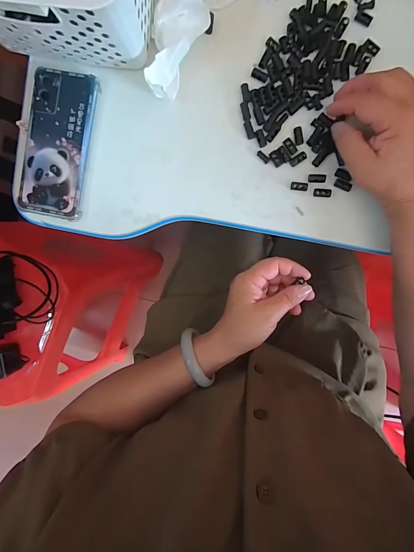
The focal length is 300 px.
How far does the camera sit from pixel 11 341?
0.593m

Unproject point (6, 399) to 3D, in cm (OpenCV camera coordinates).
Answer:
(-41.1, 25.3, 60.4)

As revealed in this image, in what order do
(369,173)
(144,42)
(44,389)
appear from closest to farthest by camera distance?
(369,173)
(144,42)
(44,389)

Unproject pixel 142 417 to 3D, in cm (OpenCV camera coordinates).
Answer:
(-7.0, 15.5, 32.3)

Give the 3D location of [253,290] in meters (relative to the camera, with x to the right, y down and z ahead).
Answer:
(0.049, 0.015, 0.308)

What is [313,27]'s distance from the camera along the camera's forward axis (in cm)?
32.1

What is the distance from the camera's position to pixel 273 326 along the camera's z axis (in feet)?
1.014

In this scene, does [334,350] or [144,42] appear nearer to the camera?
[144,42]

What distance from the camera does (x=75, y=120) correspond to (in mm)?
342

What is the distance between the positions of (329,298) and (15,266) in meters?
0.558

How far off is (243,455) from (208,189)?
273mm

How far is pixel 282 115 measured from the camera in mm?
330

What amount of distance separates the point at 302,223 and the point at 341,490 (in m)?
0.252

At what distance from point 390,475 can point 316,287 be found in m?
0.241

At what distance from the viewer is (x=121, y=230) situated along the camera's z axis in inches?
14.10

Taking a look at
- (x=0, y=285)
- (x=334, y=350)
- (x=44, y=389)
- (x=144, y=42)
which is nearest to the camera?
(x=144, y=42)

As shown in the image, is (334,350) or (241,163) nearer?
(241,163)

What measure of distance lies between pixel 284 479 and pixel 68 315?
51.6 cm

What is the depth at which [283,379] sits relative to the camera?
0.349 meters

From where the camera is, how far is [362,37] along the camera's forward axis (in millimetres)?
318

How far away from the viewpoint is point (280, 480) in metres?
0.236

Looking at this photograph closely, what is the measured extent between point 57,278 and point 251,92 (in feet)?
1.499

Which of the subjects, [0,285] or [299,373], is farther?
[0,285]
